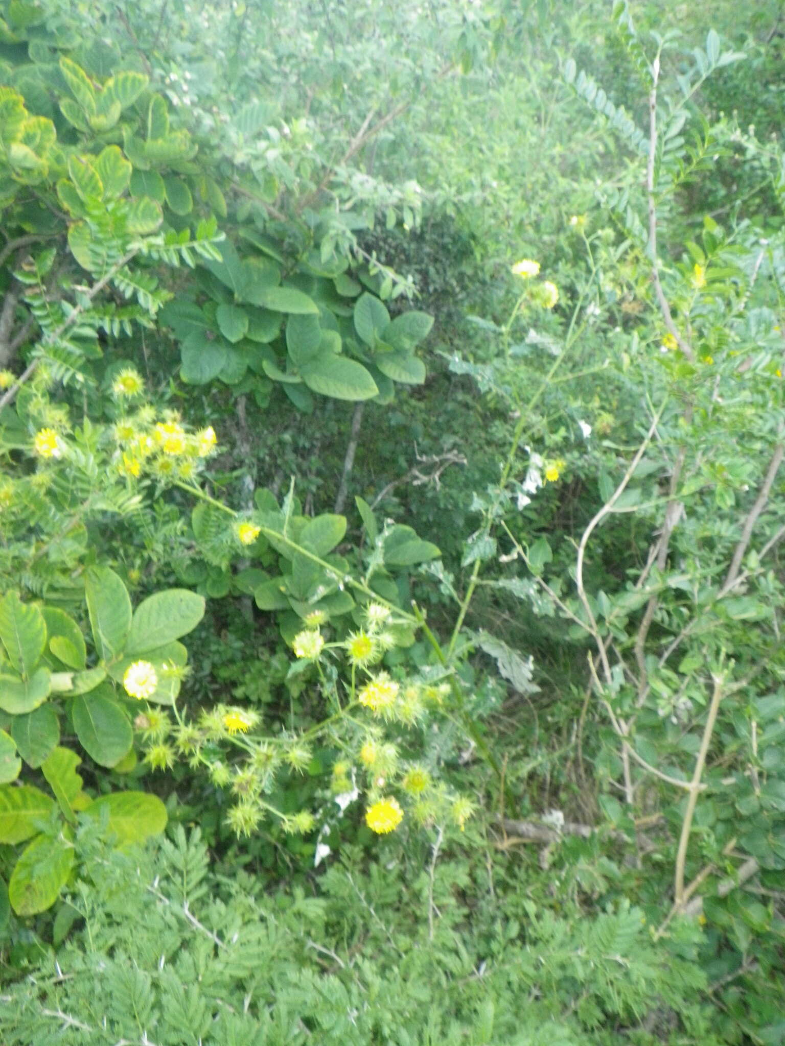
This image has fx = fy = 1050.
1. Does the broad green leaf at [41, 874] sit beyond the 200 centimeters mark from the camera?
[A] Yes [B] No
B
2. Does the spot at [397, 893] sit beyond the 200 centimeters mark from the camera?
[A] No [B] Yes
A
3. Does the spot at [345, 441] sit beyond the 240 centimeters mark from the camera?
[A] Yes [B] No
B
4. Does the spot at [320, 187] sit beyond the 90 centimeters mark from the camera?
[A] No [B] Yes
B
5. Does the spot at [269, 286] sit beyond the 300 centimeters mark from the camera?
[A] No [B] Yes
A
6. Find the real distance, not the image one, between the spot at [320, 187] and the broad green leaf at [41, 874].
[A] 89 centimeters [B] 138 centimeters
A
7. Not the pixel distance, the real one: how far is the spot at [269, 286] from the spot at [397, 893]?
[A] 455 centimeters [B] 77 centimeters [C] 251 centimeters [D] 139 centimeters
B
